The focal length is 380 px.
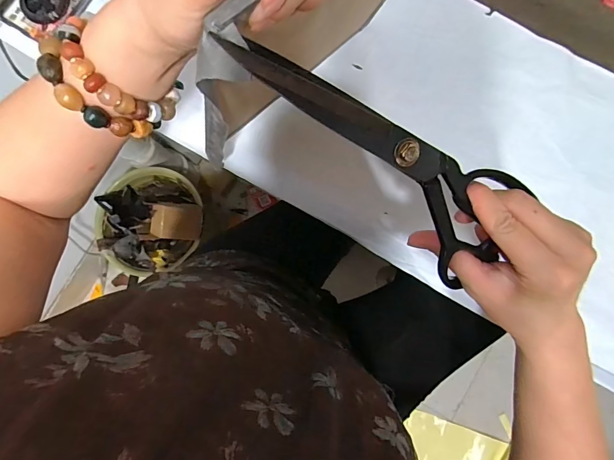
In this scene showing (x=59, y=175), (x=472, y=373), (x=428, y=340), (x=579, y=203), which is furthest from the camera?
(x=472, y=373)

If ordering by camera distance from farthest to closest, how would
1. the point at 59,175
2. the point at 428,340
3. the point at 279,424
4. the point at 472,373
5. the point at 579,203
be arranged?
the point at 472,373
the point at 428,340
the point at 579,203
the point at 59,175
the point at 279,424

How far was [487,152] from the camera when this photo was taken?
0.447 meters

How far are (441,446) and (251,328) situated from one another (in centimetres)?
106.0

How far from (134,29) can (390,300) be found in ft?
1.504

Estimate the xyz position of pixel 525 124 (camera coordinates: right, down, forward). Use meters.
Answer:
(0.262, -0.126, 0.448)

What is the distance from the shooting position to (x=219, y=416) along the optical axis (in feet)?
0.706

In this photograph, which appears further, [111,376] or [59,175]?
[59,175]

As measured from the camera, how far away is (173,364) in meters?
0.229

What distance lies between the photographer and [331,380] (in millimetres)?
287

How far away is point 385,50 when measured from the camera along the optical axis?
47.0 centimetres

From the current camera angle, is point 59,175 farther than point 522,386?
No

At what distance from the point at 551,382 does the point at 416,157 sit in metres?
0.207

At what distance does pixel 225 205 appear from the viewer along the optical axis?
1207 millimetres

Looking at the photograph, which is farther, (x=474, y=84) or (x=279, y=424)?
(x=474, y=84)

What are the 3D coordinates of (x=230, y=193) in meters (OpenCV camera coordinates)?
(-0.238, -0.113, 1.198)

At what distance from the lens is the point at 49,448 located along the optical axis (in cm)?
16.3

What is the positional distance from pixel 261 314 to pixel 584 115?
43.8 centimetres

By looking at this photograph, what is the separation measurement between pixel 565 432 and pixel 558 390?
0.044 meters

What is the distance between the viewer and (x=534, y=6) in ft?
1.510

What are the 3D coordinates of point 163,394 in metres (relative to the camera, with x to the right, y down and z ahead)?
(-0.077, 0.090, 0.210)

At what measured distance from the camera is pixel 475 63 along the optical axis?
0.454 m

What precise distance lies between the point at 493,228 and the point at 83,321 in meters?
0.259
